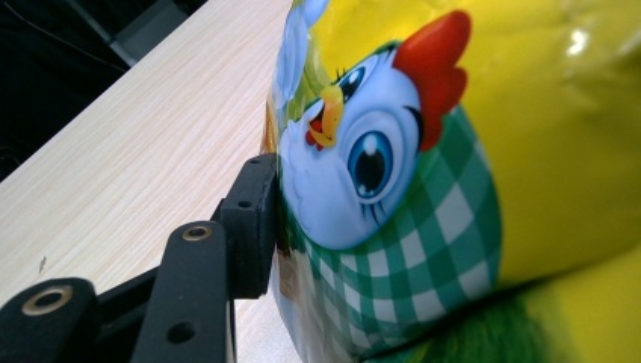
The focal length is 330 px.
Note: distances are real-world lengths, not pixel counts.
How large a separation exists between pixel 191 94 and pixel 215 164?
11.8 centimetres

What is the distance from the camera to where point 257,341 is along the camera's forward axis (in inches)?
6.42

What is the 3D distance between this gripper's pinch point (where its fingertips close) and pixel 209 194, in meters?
0.15

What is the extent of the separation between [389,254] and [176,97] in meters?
0.34

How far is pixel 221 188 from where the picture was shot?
0.774 feet

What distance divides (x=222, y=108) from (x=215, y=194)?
0.10 metres

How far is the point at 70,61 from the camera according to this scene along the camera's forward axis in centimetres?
150.2

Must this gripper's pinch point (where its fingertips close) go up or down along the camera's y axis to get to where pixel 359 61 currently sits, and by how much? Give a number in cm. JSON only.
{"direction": "up", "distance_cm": 2.4}

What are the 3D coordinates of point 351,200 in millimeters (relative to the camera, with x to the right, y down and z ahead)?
(6, 4, 62)

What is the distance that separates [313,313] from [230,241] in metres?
0.03

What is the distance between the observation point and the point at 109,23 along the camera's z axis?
1.36 meters

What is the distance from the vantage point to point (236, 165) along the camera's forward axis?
0.795ft

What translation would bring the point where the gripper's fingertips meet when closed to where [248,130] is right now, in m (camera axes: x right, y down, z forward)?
(-0.067, -0.042, 0.149)

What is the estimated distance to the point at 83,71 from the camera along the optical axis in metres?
1.56

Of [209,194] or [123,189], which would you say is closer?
[209,194]

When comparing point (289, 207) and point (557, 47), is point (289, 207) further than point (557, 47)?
Yes

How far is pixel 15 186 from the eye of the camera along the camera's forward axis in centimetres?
37.5

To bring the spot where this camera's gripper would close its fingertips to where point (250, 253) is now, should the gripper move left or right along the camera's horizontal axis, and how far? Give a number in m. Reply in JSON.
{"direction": "left", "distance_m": 0.026}

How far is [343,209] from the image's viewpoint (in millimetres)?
64

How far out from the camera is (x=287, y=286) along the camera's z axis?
0.09 metres

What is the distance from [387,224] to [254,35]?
0.34 m

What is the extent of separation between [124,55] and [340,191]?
1.68 metres

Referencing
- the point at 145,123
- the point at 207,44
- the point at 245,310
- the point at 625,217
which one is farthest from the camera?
the point at 207,44

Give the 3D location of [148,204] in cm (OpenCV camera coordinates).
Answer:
(-13.5, 1.8, 25.8)

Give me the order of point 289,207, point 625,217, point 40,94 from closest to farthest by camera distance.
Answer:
point 625,217 → point 289,207 → point 40,94

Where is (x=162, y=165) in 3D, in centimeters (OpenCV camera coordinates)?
(-13.6, -1.4, 28.1)

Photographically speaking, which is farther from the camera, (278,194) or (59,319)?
(278,194)
